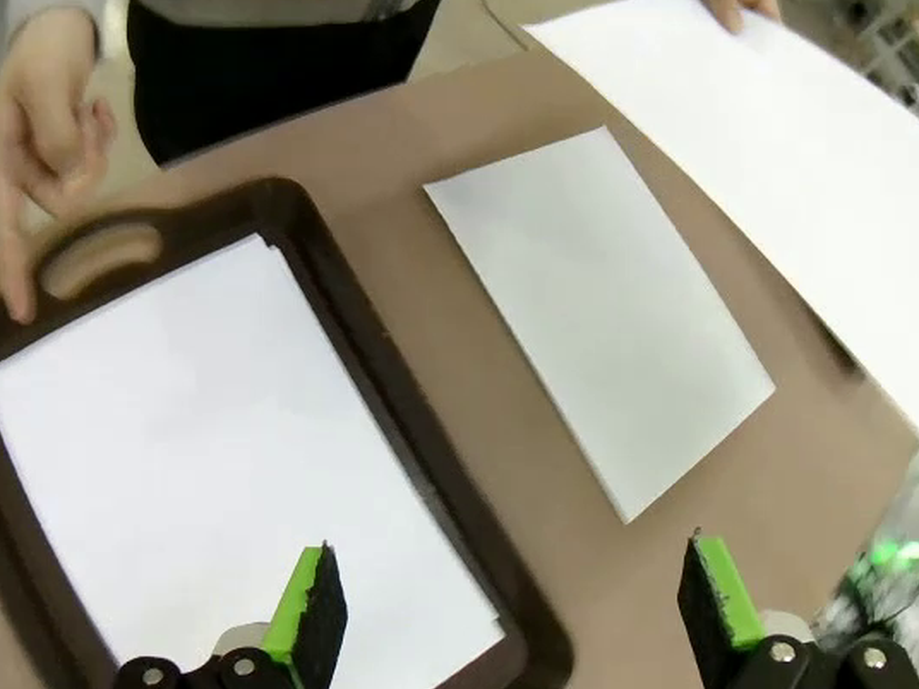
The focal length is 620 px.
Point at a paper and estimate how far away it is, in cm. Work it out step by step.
Pixel: (647, 367)
Endpoints: (521, 154), (700, 456)
Apparent size = √((700 − 521)² + (456 − 154)²) = 351 px
Physical size ≈ 29.3 cm
Depth = focal length × physical size / apparent size = 620 × 29.3 / 351 = 51.8 cm
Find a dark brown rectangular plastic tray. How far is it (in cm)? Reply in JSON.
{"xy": [522, 672], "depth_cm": 36.6}
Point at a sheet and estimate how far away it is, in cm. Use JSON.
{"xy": [194, 437], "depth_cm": 33.8}
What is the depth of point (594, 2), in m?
2.150
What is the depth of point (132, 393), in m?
0.330
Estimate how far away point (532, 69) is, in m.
0.550
